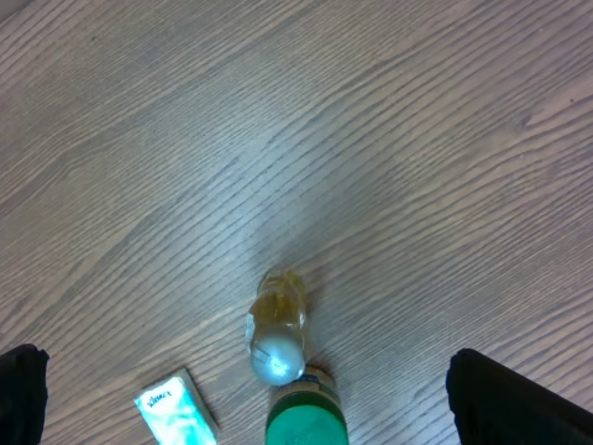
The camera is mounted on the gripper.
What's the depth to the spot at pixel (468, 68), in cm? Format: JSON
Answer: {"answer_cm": 39.1}
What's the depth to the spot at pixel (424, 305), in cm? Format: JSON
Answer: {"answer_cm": 39.5}
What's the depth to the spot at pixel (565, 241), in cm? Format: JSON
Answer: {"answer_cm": 39.6}
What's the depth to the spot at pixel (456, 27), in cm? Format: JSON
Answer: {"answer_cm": 38.9}
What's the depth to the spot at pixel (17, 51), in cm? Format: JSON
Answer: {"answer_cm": 38.2}
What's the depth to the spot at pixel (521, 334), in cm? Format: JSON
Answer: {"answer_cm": 39.7}
